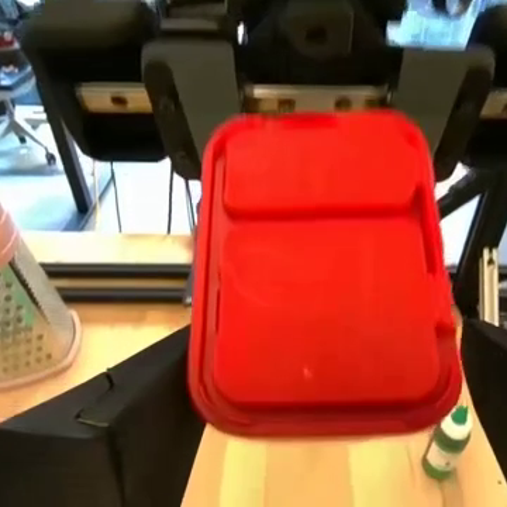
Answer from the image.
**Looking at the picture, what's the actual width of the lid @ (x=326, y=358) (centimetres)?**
Maybe 4.7 centimetres.

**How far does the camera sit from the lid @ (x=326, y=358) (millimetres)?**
It's about 77 millimetres away.

